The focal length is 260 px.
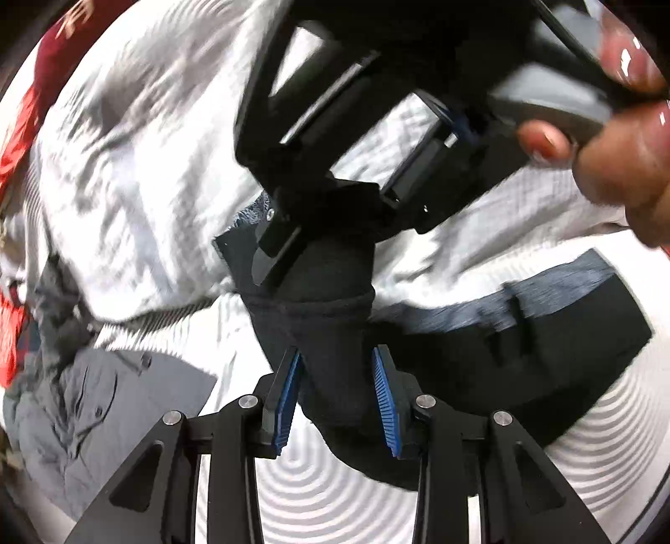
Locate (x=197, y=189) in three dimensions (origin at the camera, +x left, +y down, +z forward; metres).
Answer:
(0.170, -0.115, 0.272)

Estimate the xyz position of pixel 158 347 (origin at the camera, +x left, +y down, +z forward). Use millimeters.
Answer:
(293, 107, 347)

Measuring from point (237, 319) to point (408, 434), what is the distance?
12.63 inches

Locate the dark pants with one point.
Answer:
(335, 335)

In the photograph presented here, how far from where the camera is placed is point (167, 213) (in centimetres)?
27.8

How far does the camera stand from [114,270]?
1.035 feet

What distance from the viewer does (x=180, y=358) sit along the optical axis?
31.9 centimetres

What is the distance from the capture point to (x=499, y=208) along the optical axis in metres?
0.27

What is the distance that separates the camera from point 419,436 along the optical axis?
0.06m

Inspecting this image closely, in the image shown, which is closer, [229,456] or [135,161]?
[229,456]

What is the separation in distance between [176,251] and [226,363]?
6.42 inches

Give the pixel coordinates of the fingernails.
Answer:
(628, 59)

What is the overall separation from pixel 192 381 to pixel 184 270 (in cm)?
15.0

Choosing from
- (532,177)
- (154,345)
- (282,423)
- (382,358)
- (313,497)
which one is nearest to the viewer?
(282,423)

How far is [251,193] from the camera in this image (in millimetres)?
267

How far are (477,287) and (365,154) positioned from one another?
0.21 metres

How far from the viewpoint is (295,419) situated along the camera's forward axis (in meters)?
0.24

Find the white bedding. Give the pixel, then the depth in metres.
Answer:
(138, 168), 0.263 metres

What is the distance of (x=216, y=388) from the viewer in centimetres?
27.7

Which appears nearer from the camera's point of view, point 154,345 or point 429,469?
point 429,469
